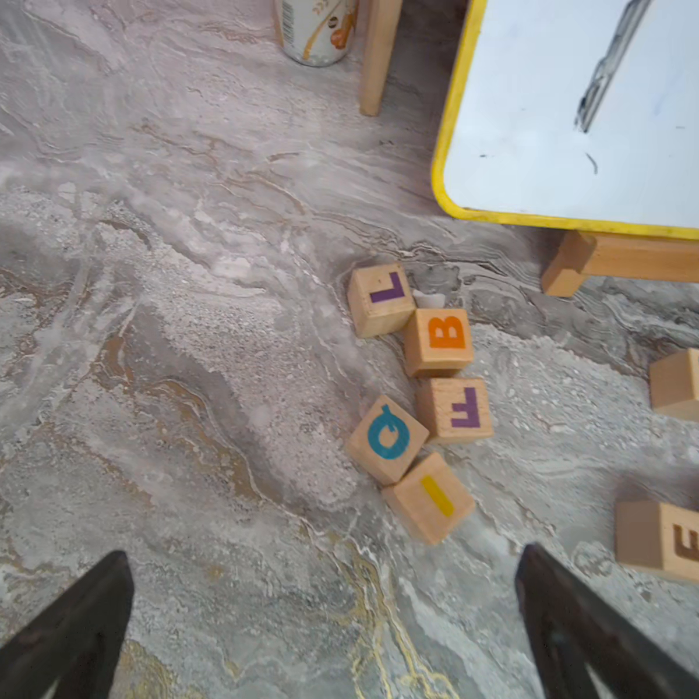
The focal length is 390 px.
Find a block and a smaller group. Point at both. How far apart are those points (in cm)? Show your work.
Block: at (666, 540), depth ≈ 18.6 cm
Smaller group: at (426, 493), depth ≈ 18.5 cm
Gap across the image ≈ 11.7 cm
Depth gap = 18.6 - 18.5 = 0.1 cm
Distance = sqrt(gap across the image^2 + depth gap^2) = sqrt(11.7^2 + 0.1^2) = 11.7 cm
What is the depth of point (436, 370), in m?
0.222
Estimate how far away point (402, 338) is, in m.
0.245
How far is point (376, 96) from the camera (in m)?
0.292
